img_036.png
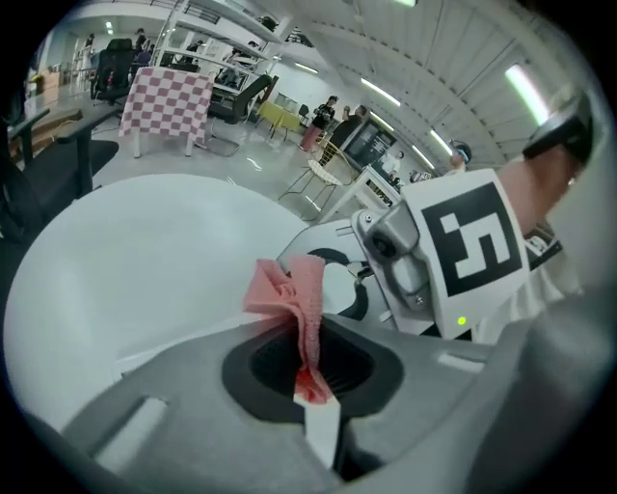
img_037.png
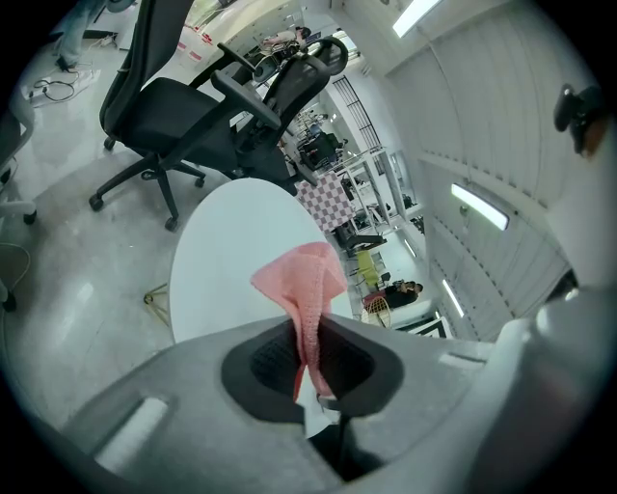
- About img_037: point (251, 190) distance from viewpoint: 23.8 cm
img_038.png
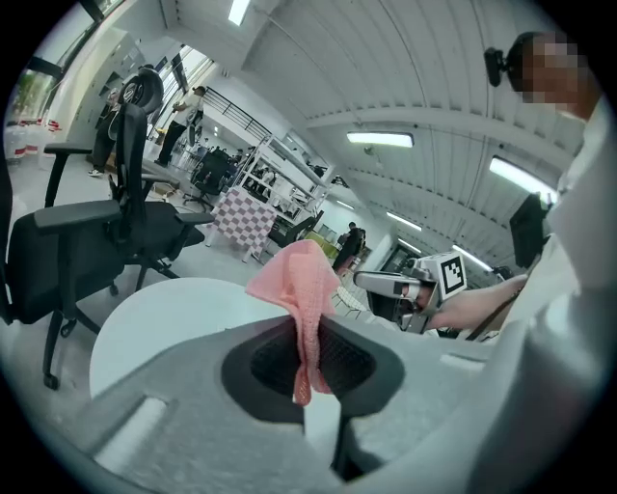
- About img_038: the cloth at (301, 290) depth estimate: 9.9 cm
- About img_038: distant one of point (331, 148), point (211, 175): point (331, 148)
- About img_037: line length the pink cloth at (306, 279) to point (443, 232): 441.7 cm
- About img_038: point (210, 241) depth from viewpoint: 155.5 cm
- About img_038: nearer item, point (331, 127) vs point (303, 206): point (331, 127)
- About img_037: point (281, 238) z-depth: 27.2 cm
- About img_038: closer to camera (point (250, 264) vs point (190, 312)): point (190, 312)
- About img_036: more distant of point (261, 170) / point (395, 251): point (261, 170)
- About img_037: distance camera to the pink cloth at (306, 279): 10.2 cm
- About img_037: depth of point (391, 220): 342.9 cm
